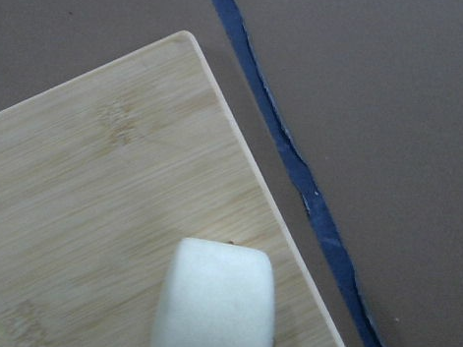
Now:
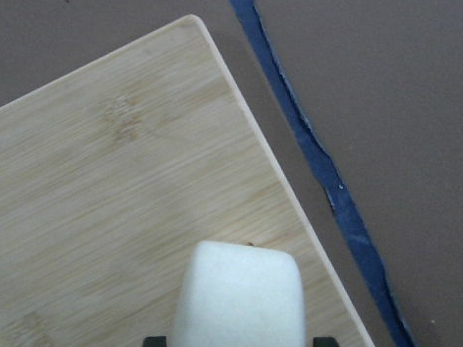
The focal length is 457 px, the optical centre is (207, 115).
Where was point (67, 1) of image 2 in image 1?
[70, 13]
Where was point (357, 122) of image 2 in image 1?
[333, 134]
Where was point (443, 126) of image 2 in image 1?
[412, 141]
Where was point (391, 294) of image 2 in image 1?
[359, 294]
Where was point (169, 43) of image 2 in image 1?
[163, 56]
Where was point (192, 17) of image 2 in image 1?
[185, 33]
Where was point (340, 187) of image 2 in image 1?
[315, 193]
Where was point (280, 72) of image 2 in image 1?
[264, 86]
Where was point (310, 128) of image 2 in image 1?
[290, 138]
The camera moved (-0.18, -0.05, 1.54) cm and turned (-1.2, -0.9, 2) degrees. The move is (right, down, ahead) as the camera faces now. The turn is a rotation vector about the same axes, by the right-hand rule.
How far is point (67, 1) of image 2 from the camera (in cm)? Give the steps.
Same point in image 1: (70, 13)
Lens distortion: small
With the camera's turn undone = (70, 13) rotated by (1.2, 0.9, -2) degrees = (74, 8)
Shift in x = 74 - 67 = 7 px, too small to triangulate
Depth ≈ 19.3 cm
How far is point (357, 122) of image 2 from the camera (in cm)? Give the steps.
Same point in image 1: (333, 134)
Lens distortion: small
With the camera's turn undone = (333, 134) rotated by (1.2, 0.9, -2) degrees = (341, 120)
Shift in x = 341 - 357 = -16 px
Pixels from centre = 341 - 207 = 134 px
Depth = (focal length · move right - pixels from centre · move ahead) / shift = (457 · (-0.18) - 134 · 1.54) / (-16) = (-82.26 - 206.36) / (-16) = -288.62 / (-16) = 18.0 cm
